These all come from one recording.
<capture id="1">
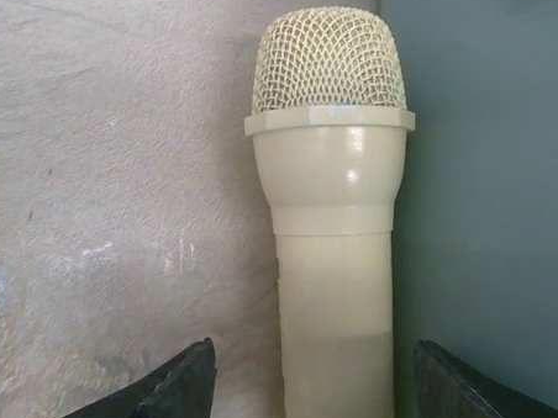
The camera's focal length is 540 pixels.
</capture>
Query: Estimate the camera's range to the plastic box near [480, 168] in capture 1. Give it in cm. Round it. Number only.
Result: 14
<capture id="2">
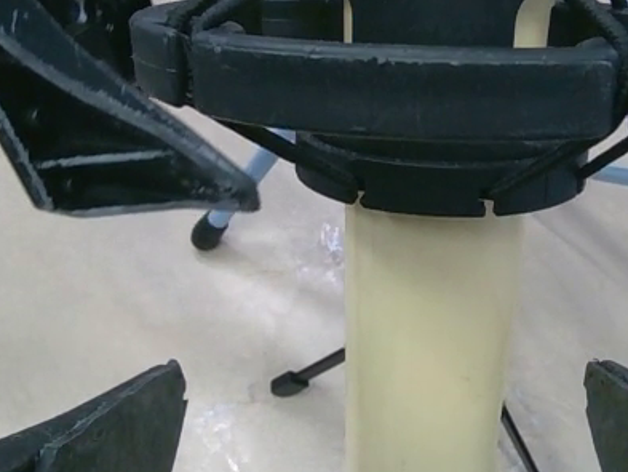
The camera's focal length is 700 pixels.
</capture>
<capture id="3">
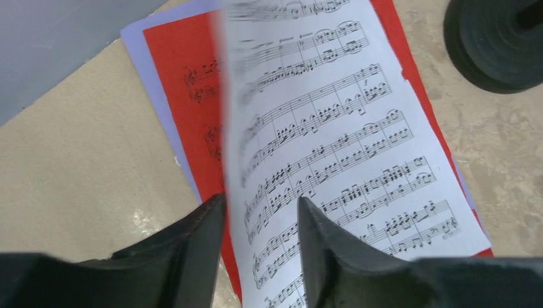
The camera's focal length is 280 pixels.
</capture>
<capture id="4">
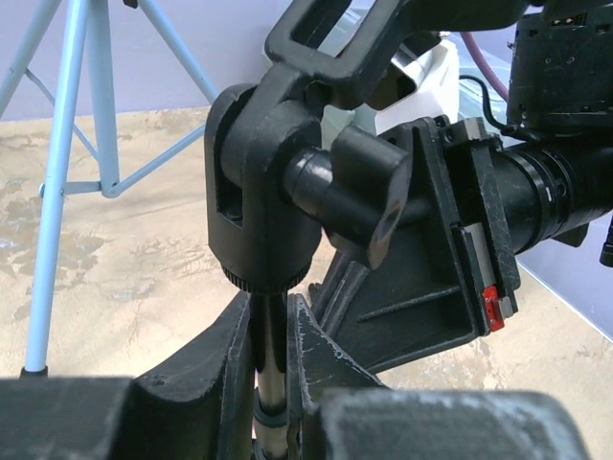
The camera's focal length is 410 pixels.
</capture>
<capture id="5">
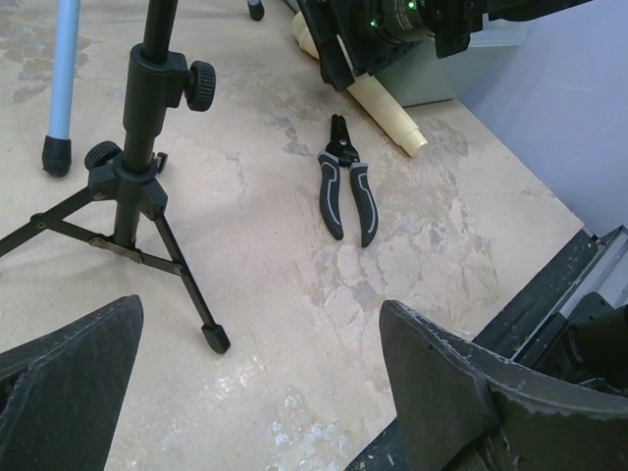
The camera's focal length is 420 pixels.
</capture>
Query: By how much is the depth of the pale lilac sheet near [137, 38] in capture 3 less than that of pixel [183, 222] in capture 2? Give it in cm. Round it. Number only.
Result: 27
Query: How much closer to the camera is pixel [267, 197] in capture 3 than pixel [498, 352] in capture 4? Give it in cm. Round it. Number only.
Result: 23
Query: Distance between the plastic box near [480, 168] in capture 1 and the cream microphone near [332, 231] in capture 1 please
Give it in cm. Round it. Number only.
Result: 4
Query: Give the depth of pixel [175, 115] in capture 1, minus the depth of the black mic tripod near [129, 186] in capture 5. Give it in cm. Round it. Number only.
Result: -5
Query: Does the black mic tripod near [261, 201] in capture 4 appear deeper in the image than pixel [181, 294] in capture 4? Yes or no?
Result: no
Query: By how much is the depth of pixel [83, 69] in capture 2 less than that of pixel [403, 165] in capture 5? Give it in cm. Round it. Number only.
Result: 27
